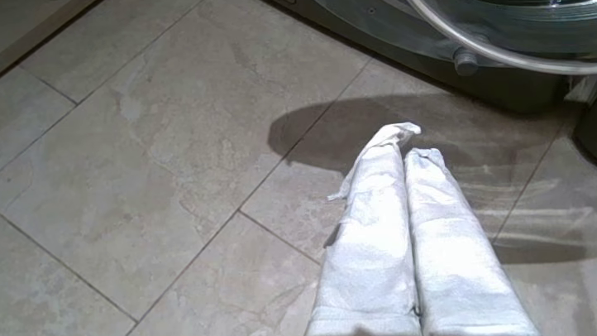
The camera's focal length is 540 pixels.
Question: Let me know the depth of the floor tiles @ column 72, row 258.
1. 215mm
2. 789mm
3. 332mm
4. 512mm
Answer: 2. 789mm

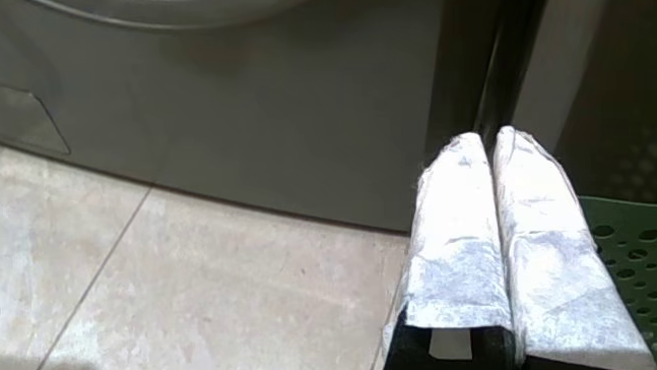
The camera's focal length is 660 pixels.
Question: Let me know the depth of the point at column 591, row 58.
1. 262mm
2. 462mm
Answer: 2. 462mm

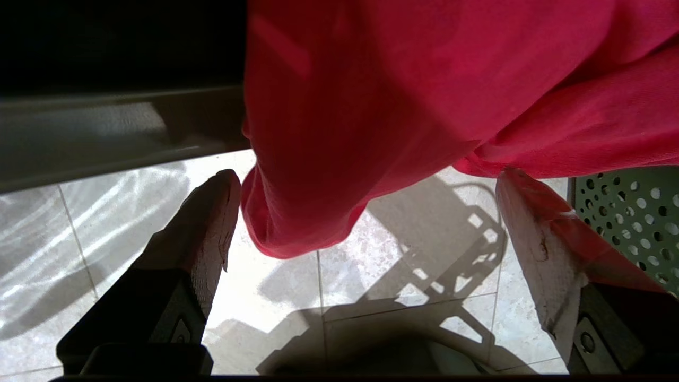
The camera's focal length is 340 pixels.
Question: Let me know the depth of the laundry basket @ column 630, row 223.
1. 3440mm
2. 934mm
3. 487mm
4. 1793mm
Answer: 3. 487mm

